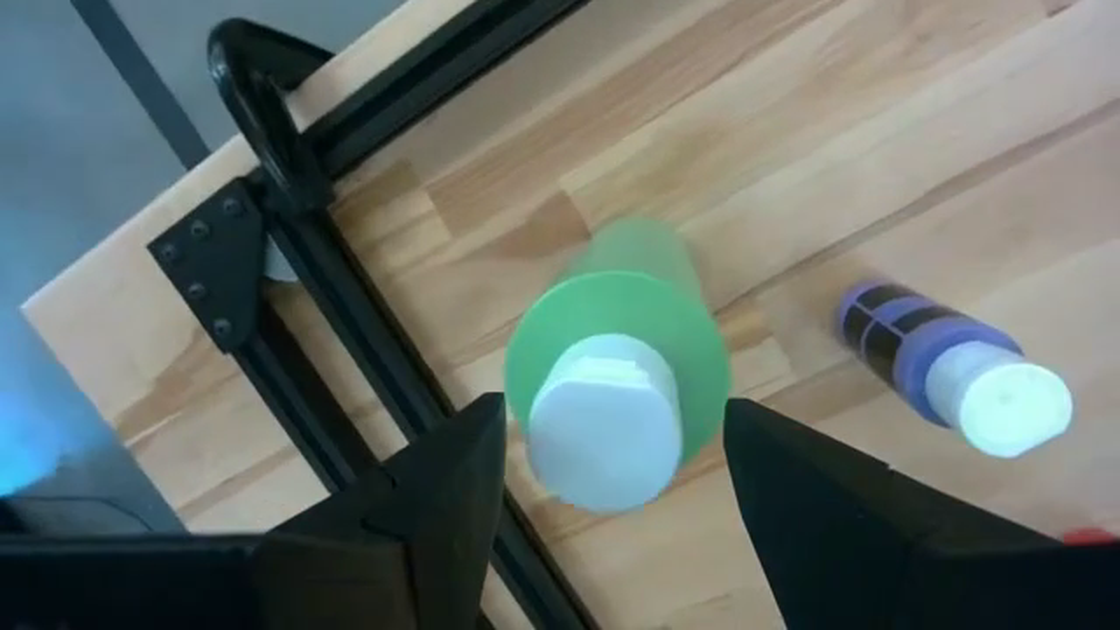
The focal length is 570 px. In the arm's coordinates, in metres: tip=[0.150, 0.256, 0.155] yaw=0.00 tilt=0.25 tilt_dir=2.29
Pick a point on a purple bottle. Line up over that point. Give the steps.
Purple bottle: at (951, 361)
Going straight down, the gripper lands at: (617, 418)
Error right in the picture ≈ 0.090 m
Error up in the picture ≈ 0.000 m
Picture right, in the arm's axes = (cos(yaw), sin(yaw)) = (cos(0.00), sin(0.00)) = (1.000, 0.000)
Picture up, in the arm's axes = (-sin(yaw), cos(yaw)) = (0.000, 1.000)
Move = error right × picture right + error up × picture up = 0.090 × (1.000, 0.000) + 0.000 × (0.000, 1.000) = (0.090, 0.000) m
Goal = tip + move = (0.150, 0.256) + (0.090, 0.000) = (0.240, 0.256) m
Distance to move = √(0.090² + 0.000²) = 0.090 m
Lined up before moving (within 0.02 m)? 0.090 ≥ 0.02, so no
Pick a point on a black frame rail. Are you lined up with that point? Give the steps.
Black frame rail: at (273, 202)
Going straight down, the gripper lands at: (617, 418)
Error right in the picture ≈ -0.155 m
Error up in the picture ≈ 0.048 m
Picture right, in the arm's axes = (cos(yaw), sin(yaw)) = (cos(0.00), sin(0.00)) = (1.000, 0.000)
Picture up, in the arm's axes = (-sin(yaw), cos(yaw)) = (0.000, 1.000)
Move = error right × picture right + error up × picture up = -0.155 × (1.000, 0.000) + 0.048 × (0.000, 1.000) = (-0.155, 0.048) m
Goal = tip + move = (0.150, 0.256) + (-0.155, 0.048) = (-0.005, 0.304) m
Distance to move = √((-0.155)² + 0.048²) = 0.162 m
Lined up (within 0.02 m)? 0.162 ≥ 0.02, so no
